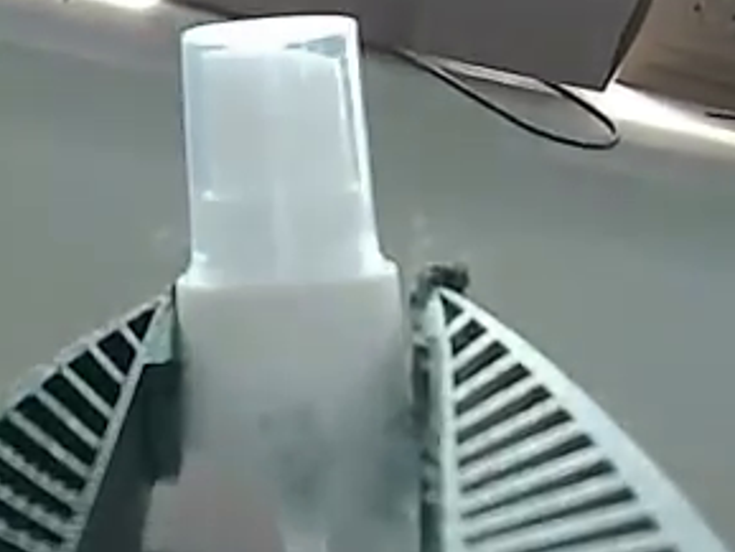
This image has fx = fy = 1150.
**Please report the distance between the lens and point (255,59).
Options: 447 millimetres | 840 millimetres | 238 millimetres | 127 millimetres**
127 millimetres

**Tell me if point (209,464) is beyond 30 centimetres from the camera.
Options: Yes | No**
No

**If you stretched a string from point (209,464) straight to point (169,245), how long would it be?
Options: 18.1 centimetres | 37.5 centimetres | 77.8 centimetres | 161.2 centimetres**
37.5 centimetres

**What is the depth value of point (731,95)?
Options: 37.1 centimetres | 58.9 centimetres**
58.9 centimetres

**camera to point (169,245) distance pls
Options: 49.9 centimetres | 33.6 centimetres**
49.9 centimetres

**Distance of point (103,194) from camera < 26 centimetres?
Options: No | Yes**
No

